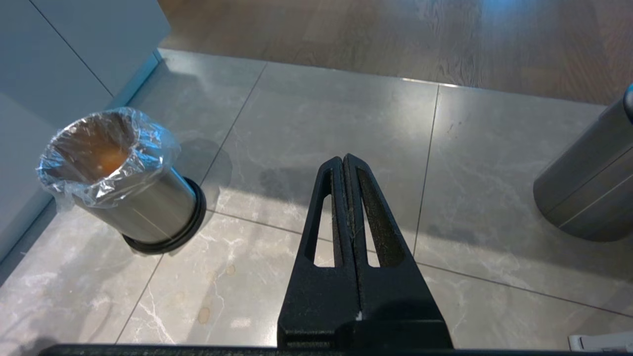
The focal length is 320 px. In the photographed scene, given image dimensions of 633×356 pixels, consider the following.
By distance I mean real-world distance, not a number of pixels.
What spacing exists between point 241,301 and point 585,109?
1.067 m

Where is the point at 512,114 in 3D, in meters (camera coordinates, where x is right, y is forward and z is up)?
(0.555, 0.908, 0.196)

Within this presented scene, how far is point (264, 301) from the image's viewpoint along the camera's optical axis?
0.711m

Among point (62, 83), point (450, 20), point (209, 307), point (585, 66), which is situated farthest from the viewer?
point (450, 20)

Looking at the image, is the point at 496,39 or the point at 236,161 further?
the point at 496,39

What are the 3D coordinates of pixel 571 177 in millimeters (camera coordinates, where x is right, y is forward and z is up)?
(533, 665, 12)

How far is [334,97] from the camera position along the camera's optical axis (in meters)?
1.000

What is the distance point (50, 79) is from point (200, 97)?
0.387 metres

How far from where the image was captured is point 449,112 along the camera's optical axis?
36.60 inches

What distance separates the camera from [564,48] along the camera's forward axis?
1.032m

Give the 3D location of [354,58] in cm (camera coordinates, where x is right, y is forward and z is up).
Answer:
(12.2, 108.6, 42.6)

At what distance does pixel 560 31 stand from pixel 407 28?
0.510 metres

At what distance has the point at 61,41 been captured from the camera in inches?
30.86

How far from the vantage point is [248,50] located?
3.794ft

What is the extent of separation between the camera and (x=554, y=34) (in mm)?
1066

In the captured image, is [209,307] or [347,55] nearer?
[209,307]

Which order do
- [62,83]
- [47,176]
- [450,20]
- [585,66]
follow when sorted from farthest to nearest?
1. [450,20]
2. [585,66]
3. [62,83]
4. [47,176]

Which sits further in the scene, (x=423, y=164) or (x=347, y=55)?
(x=347, y=55)

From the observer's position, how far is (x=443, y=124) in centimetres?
91.1

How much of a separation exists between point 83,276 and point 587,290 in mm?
1151

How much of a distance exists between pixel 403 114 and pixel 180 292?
760 millimetres

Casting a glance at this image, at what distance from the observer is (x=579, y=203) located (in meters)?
0.666

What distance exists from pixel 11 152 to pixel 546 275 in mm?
1247
